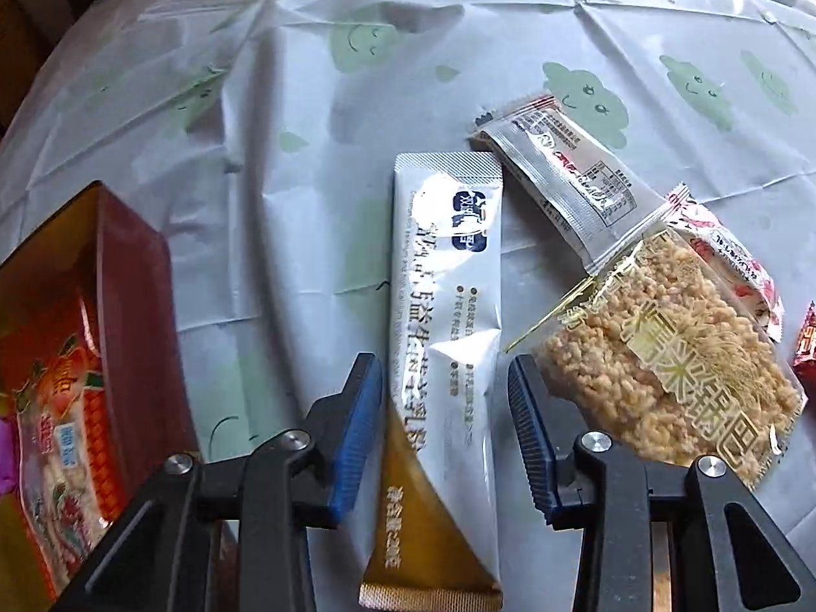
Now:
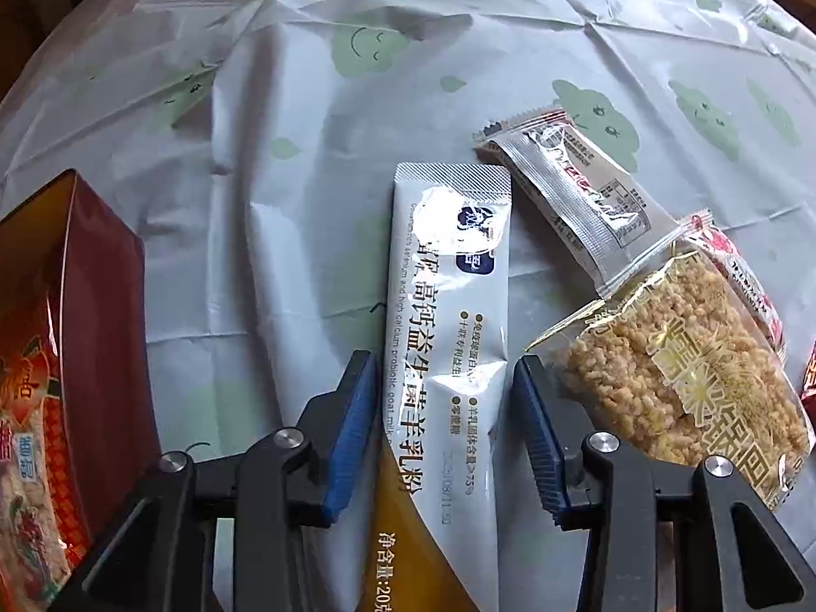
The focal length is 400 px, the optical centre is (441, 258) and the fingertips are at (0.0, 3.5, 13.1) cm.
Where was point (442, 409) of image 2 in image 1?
[442, 374]
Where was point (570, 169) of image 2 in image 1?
[558, 153]
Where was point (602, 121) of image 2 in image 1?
[591, 100]
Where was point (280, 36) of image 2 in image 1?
[281, 38]
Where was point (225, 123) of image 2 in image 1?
[235, 124]
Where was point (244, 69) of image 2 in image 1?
[249, 72]
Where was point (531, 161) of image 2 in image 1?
[520, 148]
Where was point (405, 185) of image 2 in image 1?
[404, 174]
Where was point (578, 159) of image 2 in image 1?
[565, 143]
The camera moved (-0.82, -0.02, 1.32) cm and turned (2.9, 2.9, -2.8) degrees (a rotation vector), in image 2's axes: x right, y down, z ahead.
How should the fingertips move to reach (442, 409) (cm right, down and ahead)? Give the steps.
Match in image 1: (442, 374)
Lens distortion: small
Without the rotation = (442, 374) rotated by (-2.9, -2.9, 2.8) degrees = (415, 396)
Shift in x = 415 - 442 = -27 px
Pixels from centre = 415 - 441 = -26 px
Depth = (focal length × move right - pixels from centre × move ahead) / shift = (400 × (-0.82) - (-26) × 1.32) / (-27) = (-328 - (-34.32)) / (-27) = -293.68 / (-27) = 10.9 cm
Right of the camera ≈ 0.0 cm
Down from the camera ≈ 4.3 cm
From the fingertips = (right, down, depth) - fingertips = (0.0, 4.3, 10.9) - (0.0, 3.5, 13.1) = (0.0, 0.8, -2.2) cm
Would the fingertips close on that exact spot? yes
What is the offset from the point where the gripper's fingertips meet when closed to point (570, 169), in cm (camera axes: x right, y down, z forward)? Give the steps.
Match in image 1: (558, 153)
Lens distortion: small
Without the rotation = (558, 153) rotated by (-2.9, -2.9, 2.8) degrees = (539, 181)
Shift in x = 539 - 570 = -31 px
Pixels from centre = 539 - 441 = 98 px
Depth = (focal length × move right - pixels from centre × move ahead) / shift = (400 × (-0.82) - 98 × 1.32) / (-31) = (-328 - 129.36) / (-31) = -457.36 / (-31) = 14.8 cm
Right of the camera ≈ 5.0 cm
Down from the camera ≈ -3.5 cm
From the fingertips = (right, down, depth) - fingertips = (5.0, -3.5, 14.8) - (0.0, 3.5, 13.1) = (5.0, -7.0, 1.7) cm
Would the fingertips close on that exact spot? no
